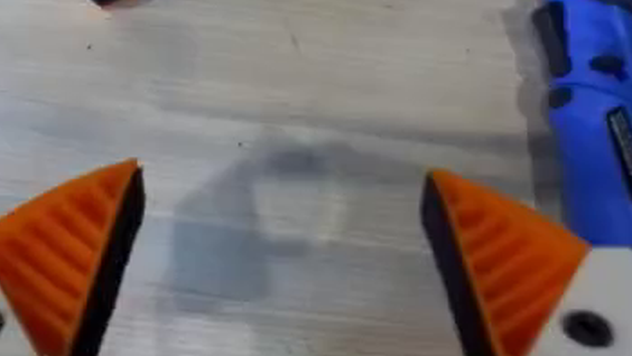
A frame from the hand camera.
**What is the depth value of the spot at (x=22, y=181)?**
Roughly 33.6 cm.

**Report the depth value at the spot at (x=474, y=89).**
Roughly 34.9 cm.

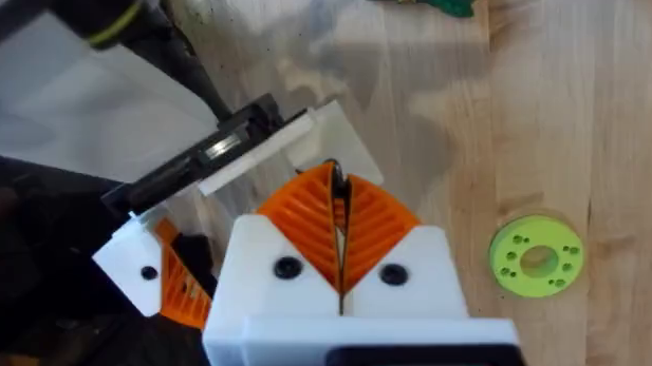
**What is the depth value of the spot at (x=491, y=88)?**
Roughly 36.3 cm.

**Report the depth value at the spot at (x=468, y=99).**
Roughly 36.8 cm.

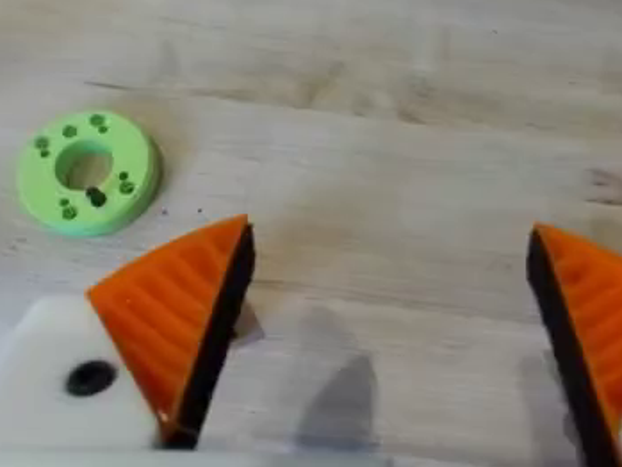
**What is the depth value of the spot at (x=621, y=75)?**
Roughly 47.1 cm.

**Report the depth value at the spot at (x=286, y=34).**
Roughly 50.1 cm.

